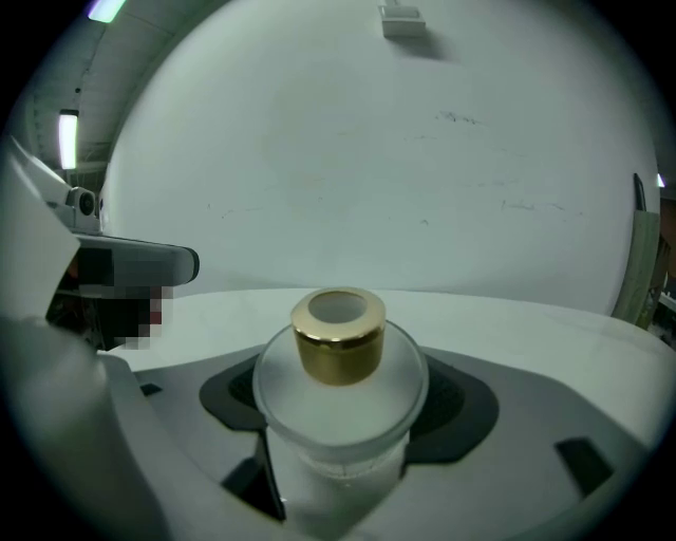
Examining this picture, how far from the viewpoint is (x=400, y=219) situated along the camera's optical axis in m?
0.256

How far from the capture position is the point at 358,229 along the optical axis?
28.0 centimetres

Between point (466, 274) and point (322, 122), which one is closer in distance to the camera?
point (322, 122)

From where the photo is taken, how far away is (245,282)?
0.387m

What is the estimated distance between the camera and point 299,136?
9.63 inches

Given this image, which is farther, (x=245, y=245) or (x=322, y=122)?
(x=245, y=245)

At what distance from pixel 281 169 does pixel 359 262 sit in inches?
9.39

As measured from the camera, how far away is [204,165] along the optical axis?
1.012 feet

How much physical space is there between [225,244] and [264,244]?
0.135 metres

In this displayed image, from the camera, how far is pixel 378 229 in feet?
0.891

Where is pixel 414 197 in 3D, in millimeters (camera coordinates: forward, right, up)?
(239, 124, 118)

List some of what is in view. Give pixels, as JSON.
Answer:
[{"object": "jar", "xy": [338, 349]}]

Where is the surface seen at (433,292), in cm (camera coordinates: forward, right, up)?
(28.4, 18.3, -4.7)

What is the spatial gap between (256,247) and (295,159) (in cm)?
21.0

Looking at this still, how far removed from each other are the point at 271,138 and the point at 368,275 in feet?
1.108

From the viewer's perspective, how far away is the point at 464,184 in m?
0.210

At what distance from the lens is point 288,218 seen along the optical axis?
302 millimetres

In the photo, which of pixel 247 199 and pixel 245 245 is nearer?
pixel 247 199
